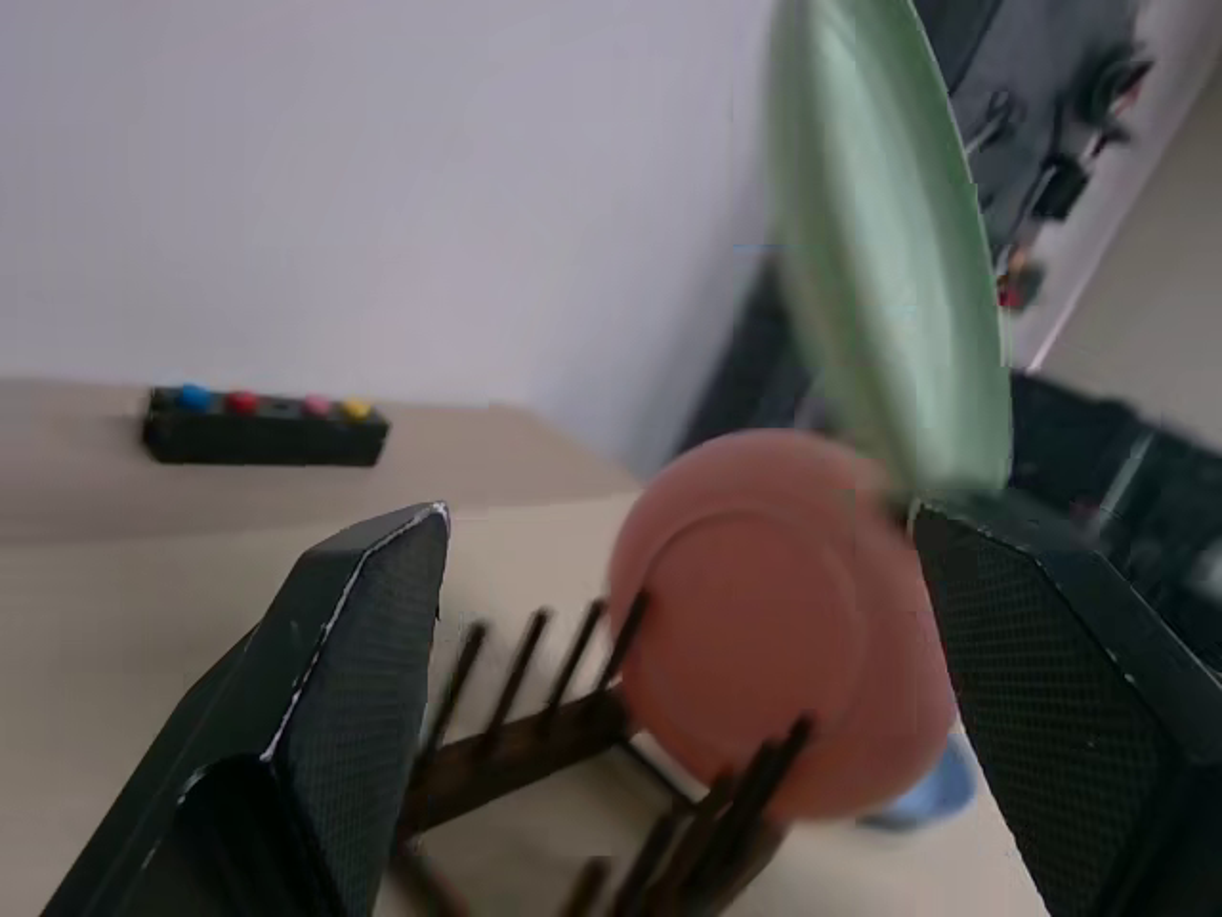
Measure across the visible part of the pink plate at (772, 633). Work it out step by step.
Physical span ≈ 15.6 cm
Edges: (724, 439), (818, 817)
Apparent span = sqrt((818 - 724)^2 + (817 - 439)^2) = 390 px
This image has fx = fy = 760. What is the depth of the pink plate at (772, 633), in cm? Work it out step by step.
Distance from the camera = focal length * physical span / apparent span = 760 * 15.6 / 390 = 30.4 cm
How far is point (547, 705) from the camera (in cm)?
36.1
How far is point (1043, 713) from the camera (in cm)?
7.2
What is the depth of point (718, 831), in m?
0.280
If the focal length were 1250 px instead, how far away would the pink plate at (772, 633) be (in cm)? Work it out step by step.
Distance from the camera = focal length * physical span / apparent span = 1250 * 15.6 / 390 = 50.0 cm
